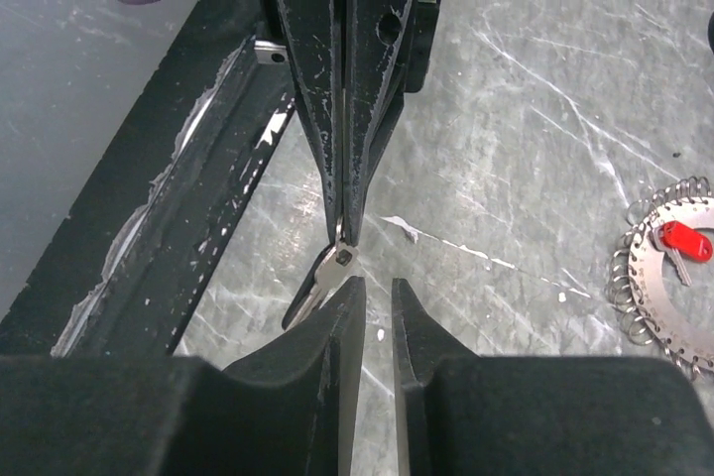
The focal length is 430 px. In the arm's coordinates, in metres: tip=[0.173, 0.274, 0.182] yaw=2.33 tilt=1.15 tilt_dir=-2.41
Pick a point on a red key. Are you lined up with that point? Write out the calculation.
Red key: pixel (683, 238)
Spot straight below the gripper: (371, 326)
Offset right in the picture ≈ 0.247 m
Offset up in the picture ≈ 0.069 m
Picture right, in the arm's axes = (cos(yaw), sin(yaw)) = (cos(2.33), sin(2.33)) = (-0.688, 0.725)
Picture up, in the arm's axes = (-sin(yaw), cos(yaw)) = (-0.725, -0.688)
Move = offset right × picture right + offset up × picture up = 0.247 × (-0.688, 0.725) + 0.069 × (-0.725, -0.688) = (-0.220, 0.132) m
New position = tip + move = (0.173, 0.274) + (-0.220, 0.132) = (-0.047, 0.406) m
Distance to move = √((-0.220)² + 0.132²) = 0.257 m
Lined up (within 0.02 m)? 0.257 ≥ 0.02, so no
